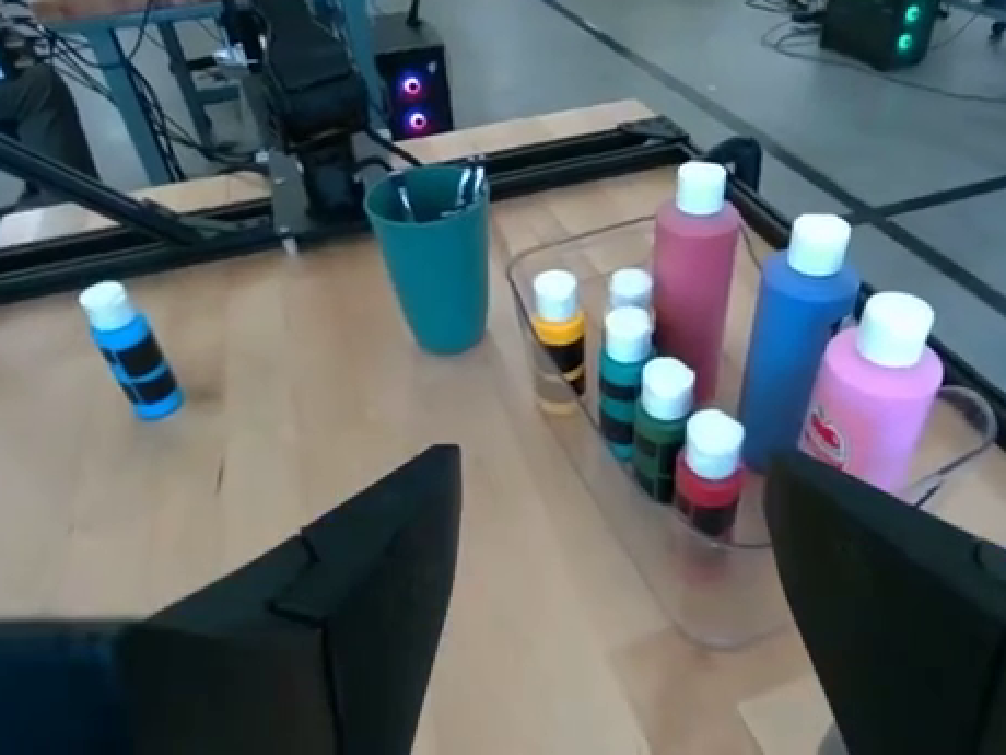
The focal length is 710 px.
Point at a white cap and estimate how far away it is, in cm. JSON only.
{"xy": [895, 320], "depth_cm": 29.6}
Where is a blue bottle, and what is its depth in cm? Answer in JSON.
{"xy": [123, 335], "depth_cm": 46.3}
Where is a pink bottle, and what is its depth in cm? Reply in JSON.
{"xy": [880, 364], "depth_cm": 30.6}
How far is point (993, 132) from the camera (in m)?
2.74
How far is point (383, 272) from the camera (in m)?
0.64
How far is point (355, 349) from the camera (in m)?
0.56
